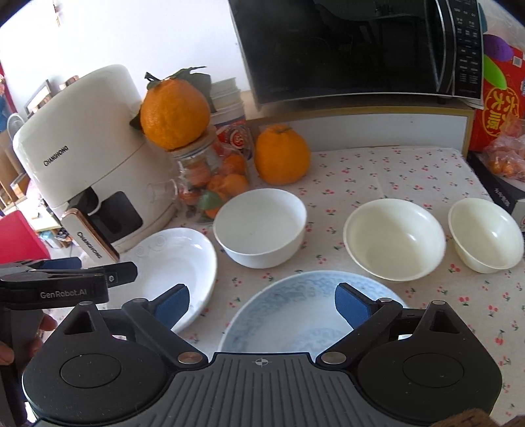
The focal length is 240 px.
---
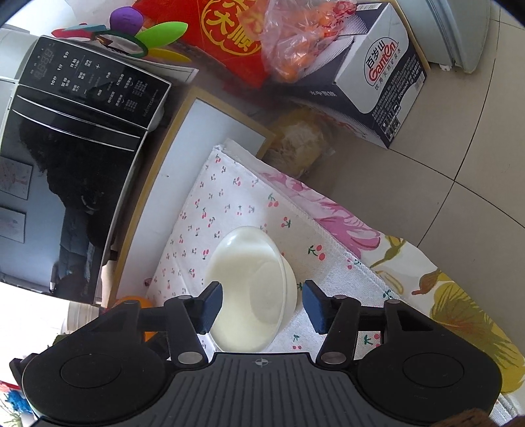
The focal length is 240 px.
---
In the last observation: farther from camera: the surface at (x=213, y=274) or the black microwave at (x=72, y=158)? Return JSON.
{"value": "black microwave at (x=72, y=158)"}
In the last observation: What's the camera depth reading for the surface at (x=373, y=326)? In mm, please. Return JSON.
{"value_mm": 81}
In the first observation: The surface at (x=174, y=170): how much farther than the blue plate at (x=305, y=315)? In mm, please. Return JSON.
{"value_mm": 108}
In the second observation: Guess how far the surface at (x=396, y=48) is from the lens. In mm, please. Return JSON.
{"value_mm": 321}
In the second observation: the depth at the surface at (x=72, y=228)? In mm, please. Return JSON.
{"value_mm": 312}
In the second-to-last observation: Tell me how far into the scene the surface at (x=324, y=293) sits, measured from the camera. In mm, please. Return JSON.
{"value_mm": 227}
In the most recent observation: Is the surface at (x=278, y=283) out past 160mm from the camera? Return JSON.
{"value": true}
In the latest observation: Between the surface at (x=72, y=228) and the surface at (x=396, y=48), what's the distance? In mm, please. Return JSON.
{"value_mm": 660}
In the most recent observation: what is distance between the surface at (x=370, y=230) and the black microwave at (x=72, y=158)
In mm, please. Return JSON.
{"value_mm": 390}
